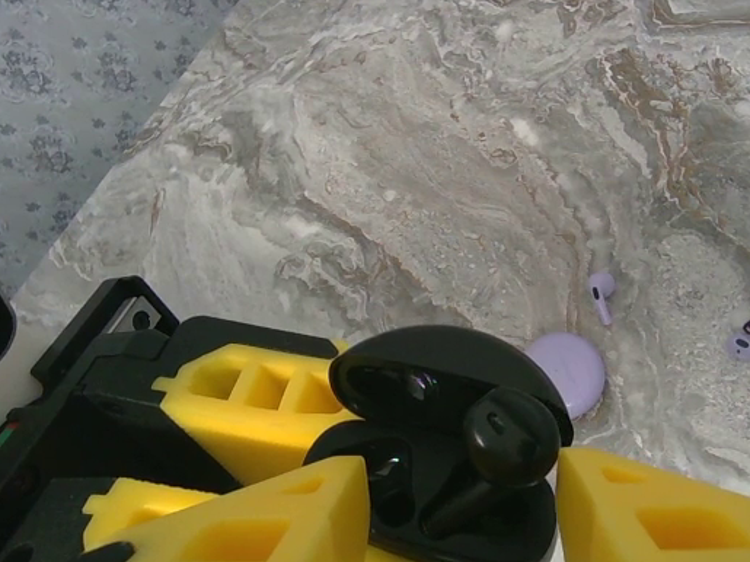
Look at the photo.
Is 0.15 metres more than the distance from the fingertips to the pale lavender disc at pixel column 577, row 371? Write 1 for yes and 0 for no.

0

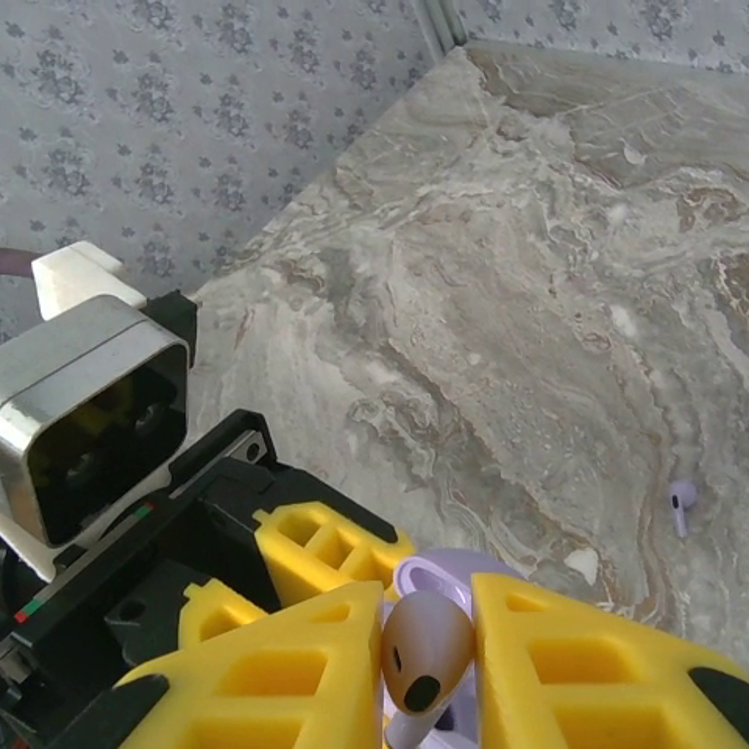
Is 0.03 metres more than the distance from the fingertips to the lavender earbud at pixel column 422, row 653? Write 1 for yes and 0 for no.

1

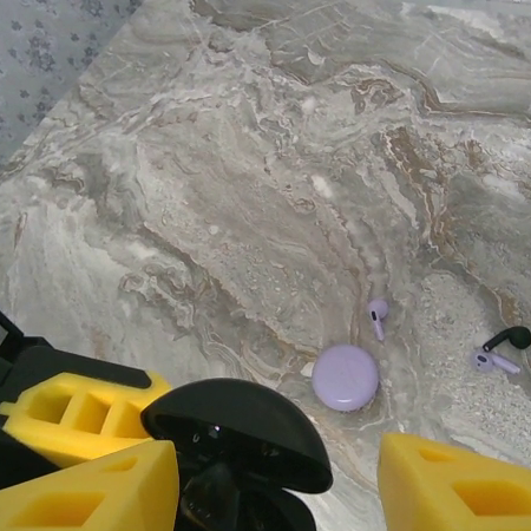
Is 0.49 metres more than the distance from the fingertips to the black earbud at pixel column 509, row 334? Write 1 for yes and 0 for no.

1

